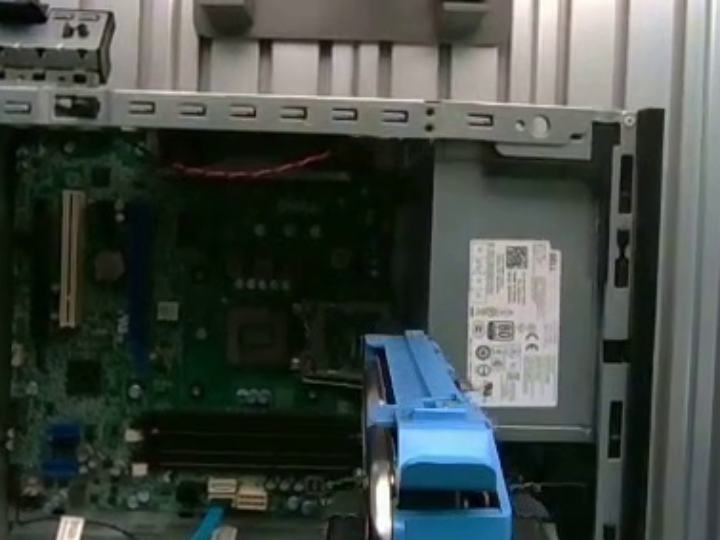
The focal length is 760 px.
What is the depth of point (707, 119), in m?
0.513
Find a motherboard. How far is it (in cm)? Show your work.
Pixel: (201, 292)
Opposite edges: (12, 319), (367, 331)
Apparent size = √((367 − 12)² + (331 − 319)²) = 355 px
Actual size ≈ 22.7 cm
Depth = focal length × actual size ÷ apparent size = 760 × 22.7 ÷ 355 = 48.6 cm
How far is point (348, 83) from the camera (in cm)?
50.3
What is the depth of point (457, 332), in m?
0.350
